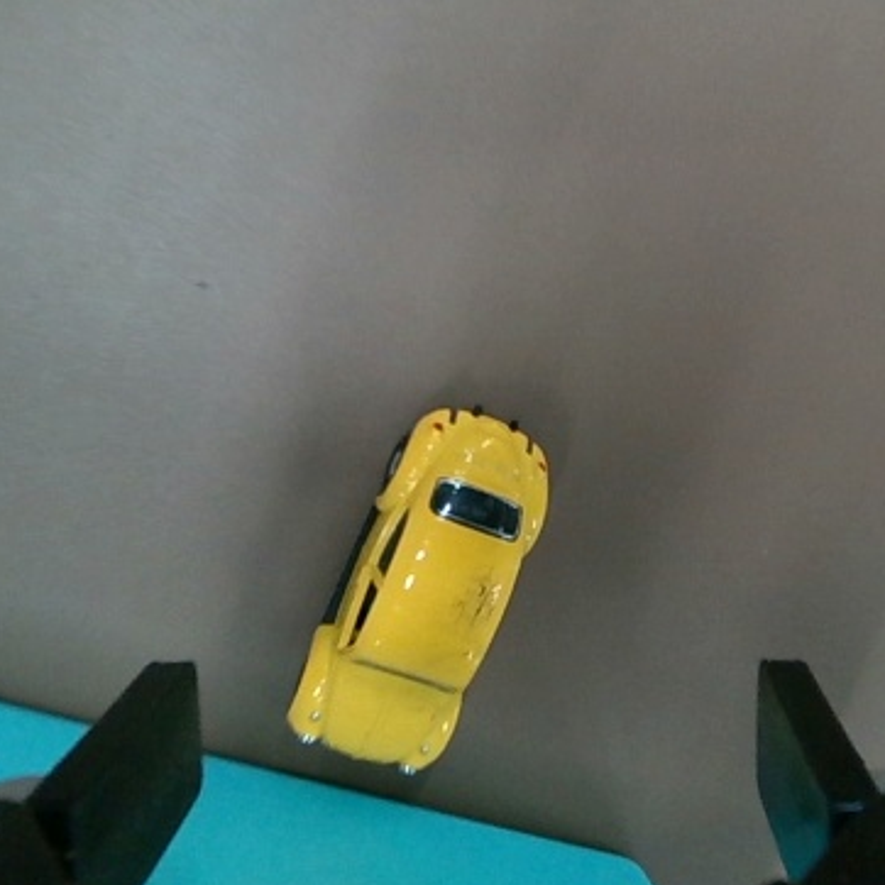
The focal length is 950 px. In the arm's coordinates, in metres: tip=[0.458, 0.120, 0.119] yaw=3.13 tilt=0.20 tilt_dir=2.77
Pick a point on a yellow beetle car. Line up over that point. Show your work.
Yellow beetle car: pixel (421, 597)
Where the gripper would land: (438, 507)
Error right in the picture ≈ -0.006 m
Error up in the picture ≈ -0.022 m
Picture right, in the arm's axes = (cos(yaw), sin(yaw)) = (cos(3.13), sin(3.13)) = (-1.000, 0.012)
Picture up, in the arm's axes = (-sin(yaw), cos(yaw)) = (-0.012, -1.000)
Move = error right × picture right + error up × picture up = -0.006 × (-1.000, 0.012) + (-0.022) × (-0.012, -1.000) = (0.006, 0.022) m
Target = tip + move = (0.458, 0.120) + (0.006, 0.022) = (0.464, 0.142) m
Distance to move = √(0.006² + 0.022²) = 0.023 m
Lined up before the move (within 0.02 m)? 0.023 ≥ 0.02, so no
